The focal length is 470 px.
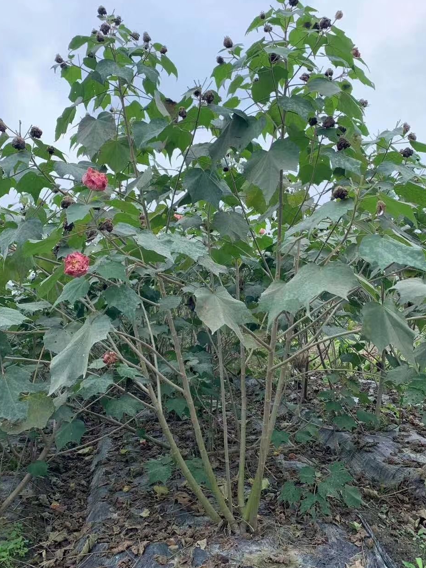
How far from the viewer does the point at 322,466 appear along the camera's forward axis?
332 centimetres

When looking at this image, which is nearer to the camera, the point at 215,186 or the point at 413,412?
the point at 215,186

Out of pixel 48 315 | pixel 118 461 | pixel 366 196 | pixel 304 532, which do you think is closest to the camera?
pixel 366 196

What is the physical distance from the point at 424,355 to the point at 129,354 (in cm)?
188

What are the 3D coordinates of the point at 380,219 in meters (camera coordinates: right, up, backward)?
(0.61, 0.24, -1.70)

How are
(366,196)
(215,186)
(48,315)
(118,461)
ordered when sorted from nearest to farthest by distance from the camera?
(366,196)
(215,186)
(48,315)
(118,461)

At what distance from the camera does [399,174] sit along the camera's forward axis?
2299 mm

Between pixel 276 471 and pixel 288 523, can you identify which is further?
pixel 276 471

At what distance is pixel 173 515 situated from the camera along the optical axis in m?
2.78

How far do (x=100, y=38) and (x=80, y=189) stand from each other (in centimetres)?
70

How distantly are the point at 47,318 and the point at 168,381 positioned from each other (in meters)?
0.75

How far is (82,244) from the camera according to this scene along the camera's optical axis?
1929 millimetres

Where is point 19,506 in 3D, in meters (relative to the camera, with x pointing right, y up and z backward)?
(-1.32, -1.51, -3.25)

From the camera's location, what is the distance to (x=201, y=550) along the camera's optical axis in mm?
2374

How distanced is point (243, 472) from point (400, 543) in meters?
0.95

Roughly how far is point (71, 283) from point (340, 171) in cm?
131

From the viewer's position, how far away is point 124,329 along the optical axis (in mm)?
2538

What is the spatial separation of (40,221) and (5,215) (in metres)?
0.76

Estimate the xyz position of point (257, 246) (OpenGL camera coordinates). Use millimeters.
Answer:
(223, 186, -2343)

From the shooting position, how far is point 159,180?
8.06ft

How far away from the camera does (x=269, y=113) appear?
2.15 metres

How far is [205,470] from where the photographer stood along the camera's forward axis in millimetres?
2583

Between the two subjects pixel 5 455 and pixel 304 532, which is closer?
pixel 304 532
